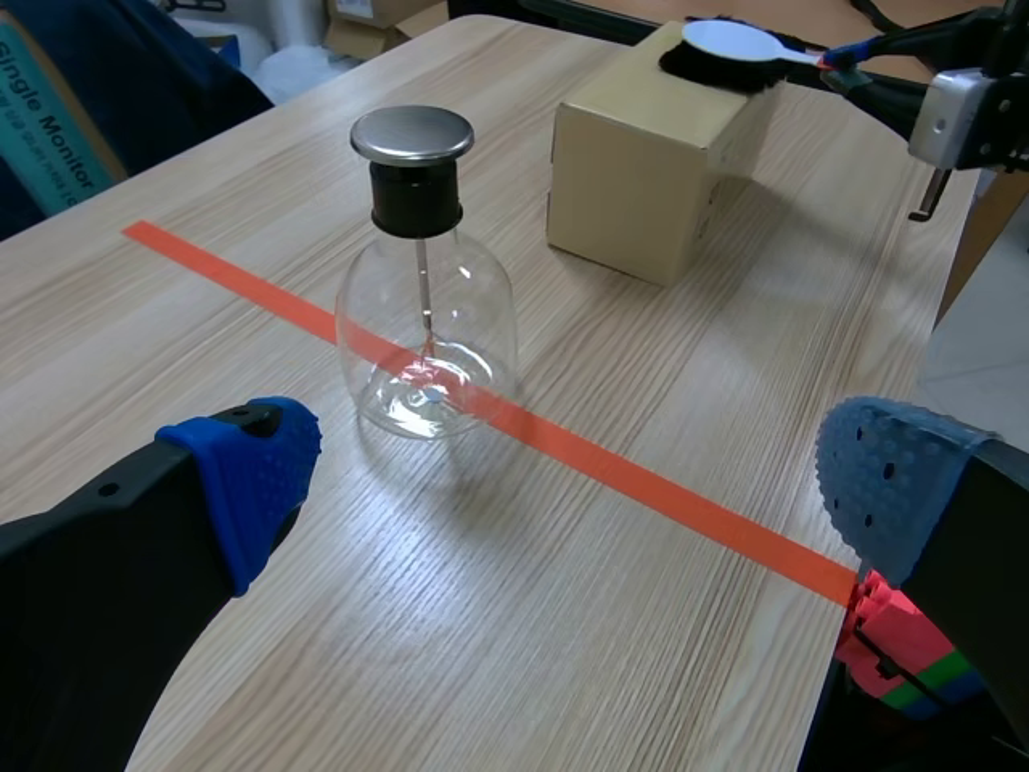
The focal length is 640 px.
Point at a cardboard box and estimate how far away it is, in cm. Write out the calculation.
Position in the image: (643, 179)
Endpoints: (579, 254), (692, 82)
Size in the image = √((692 − 579)² + (254 − 82)²) = 206 px
Actual size ≈ 12.9 cm
Distance from the camera = focal length × actual size / size in the image = 640 × 12.9 / 206 = 40.1 cm
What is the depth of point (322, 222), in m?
0.474
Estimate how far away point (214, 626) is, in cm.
27.6
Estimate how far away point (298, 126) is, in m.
0.575
